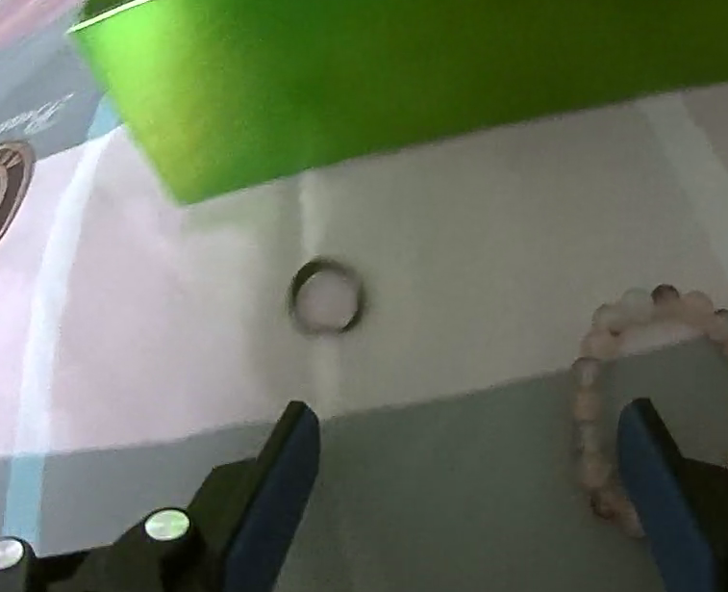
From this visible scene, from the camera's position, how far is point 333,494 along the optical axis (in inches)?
5.08

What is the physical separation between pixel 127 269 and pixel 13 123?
0.492 feet

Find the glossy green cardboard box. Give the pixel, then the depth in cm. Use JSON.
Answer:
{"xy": [503, 35], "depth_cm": 14.6}

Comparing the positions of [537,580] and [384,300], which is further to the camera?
[384,300]

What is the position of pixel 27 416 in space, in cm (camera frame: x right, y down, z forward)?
(-10.5, 3.8, 15.9)

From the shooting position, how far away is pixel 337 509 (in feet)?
0.417

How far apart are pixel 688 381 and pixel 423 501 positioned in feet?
0.219

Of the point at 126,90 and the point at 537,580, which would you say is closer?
the point at 537,580

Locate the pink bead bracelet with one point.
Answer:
(671,396)

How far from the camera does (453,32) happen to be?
14.4cm

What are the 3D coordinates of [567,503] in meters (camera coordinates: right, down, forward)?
(0.042, 0.045, 0.115)

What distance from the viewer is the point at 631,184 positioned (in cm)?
15.4

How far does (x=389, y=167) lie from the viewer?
176 mm

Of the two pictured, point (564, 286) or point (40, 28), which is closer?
point (564, 286)

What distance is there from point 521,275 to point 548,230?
16mm

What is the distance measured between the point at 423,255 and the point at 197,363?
6.8 cm

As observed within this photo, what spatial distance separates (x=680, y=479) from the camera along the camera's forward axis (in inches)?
3.18

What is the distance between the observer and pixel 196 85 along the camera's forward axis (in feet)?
0.486

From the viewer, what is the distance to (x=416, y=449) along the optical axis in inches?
5.12
